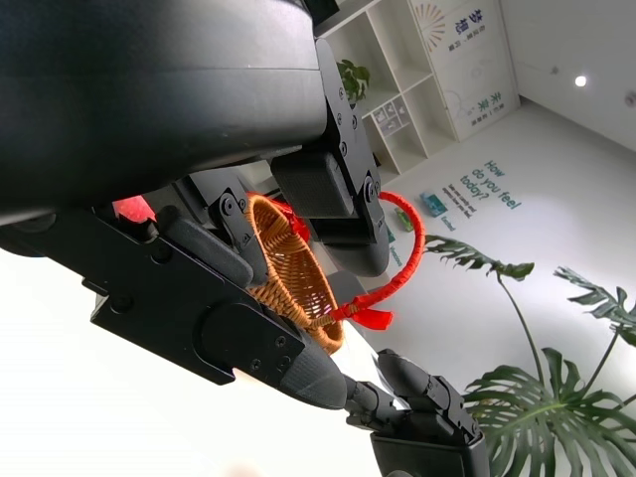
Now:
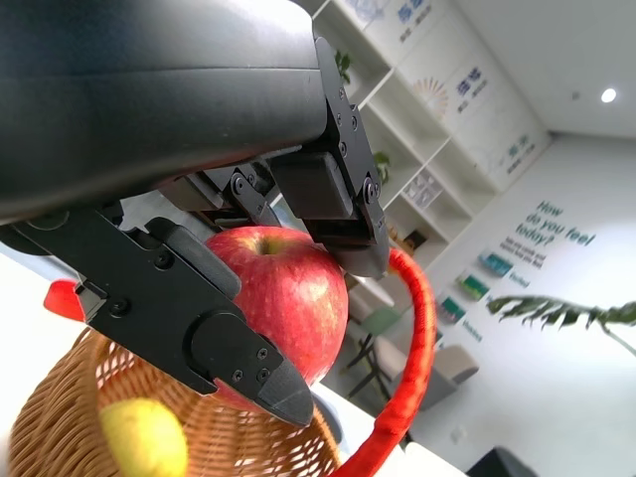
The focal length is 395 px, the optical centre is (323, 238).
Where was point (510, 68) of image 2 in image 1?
[510, 21]
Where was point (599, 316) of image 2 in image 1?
[498, 268]
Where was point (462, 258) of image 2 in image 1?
[407, 192]
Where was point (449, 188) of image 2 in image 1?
[416, 123]
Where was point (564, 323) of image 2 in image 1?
[471, 267]
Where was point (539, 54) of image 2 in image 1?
[540, 17]
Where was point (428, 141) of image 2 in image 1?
[411, 70]
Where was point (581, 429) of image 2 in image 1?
[453, 348]
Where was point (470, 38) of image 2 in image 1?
out of view
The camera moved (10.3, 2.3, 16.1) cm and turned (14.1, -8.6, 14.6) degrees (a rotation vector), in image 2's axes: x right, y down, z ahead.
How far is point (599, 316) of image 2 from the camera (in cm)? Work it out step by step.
Same point in image 1: (498, 268)
Lens distortion: small
Without the rotation = (498, 268) rotated by (-14.1, 8.6, -14.6) degrees = (598, 315)
Shift in x = 598 − 599 = -1 px, too small to triangulate
Depth by eye ≈ 169.1 cm
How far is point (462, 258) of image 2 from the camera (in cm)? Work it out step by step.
Same point in image 1: (407, 192)
Lens distortion: small
Without the rotation = (407, 192) rotated by (-14.1, 8.6, -14.6) degrees = (468, 261)
Shift in x = 468 − 462 = 6 px, too small to triangulate
Depth by eye ≈ 362.1 cm
